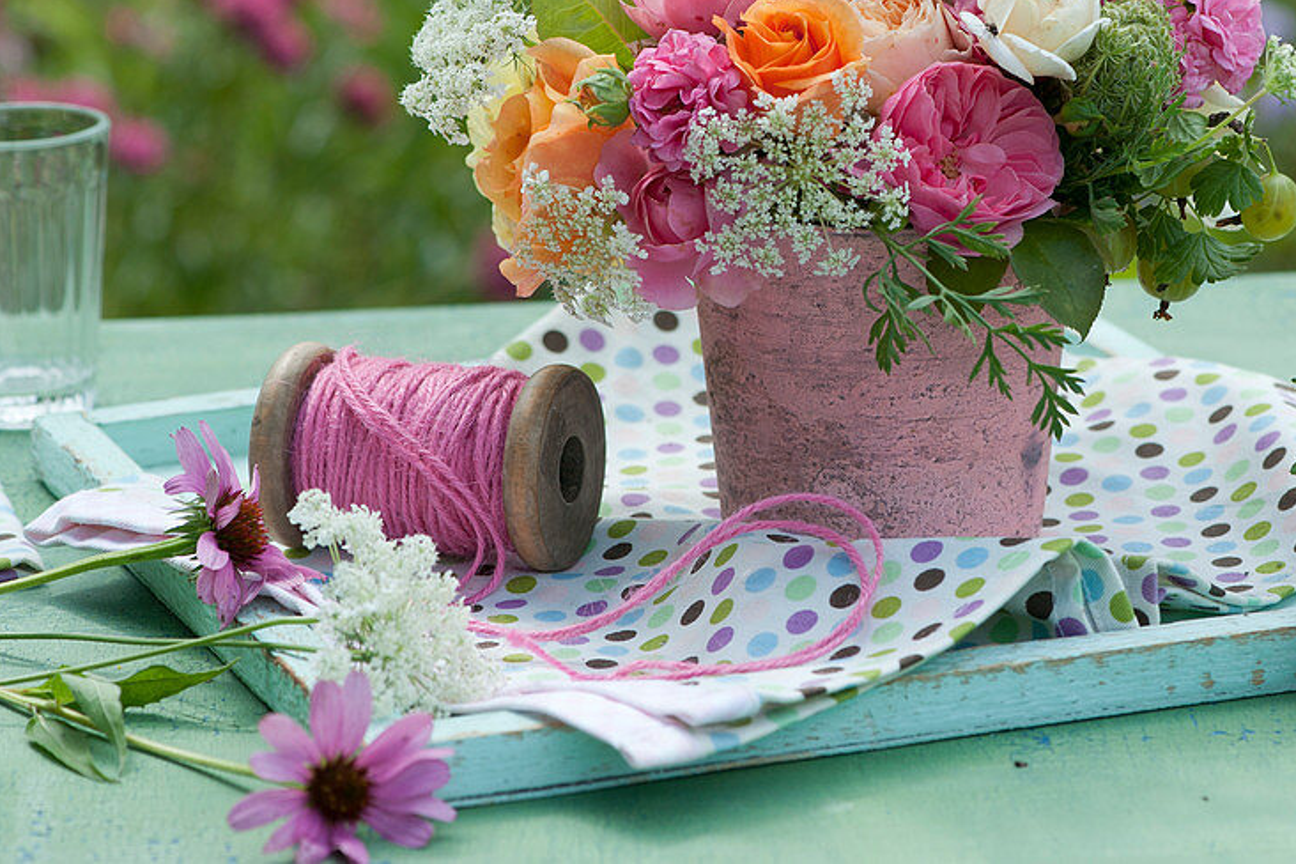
**Question:** Need depth of the wooden spool at (530, 455) from the camera.
**Answer:** It's roughly 89.7 centimeters from the lens.

**Question:** Where along the depth axis is the pink textured pot at (863, 416), counting from the camera?
**Answer:** The camera is 90.2 centimeters from the pink textured pot at (863, 416).

**Question:** Has the mint green wooden tray at (884, 705) got more than 50 centimeters of space between it and the camera?
**Answer:** yep

**Question:** I'd like the distance from the camera to the surface at (61, 162).
**Answer:** Depth: 109.0 centimeters.

**Question:** Please give distance of the pink textured pot at (863, 416) from the bouquet of flowers at (863, 54).
**Answer:** It's about 12.3 centimeters.

**Question:** need distance the surface at (512, 429) to the mint green wooden tray at (884, 705)
**Answer:** Straight line: 15.3 centimeters.

**Question:** Could you estimate how far the bouquet of flowers at (863, 54) is from the camera?
**Answer:** The camera is 84.6 centimeters from the bouquet of flowers at (863, 54).

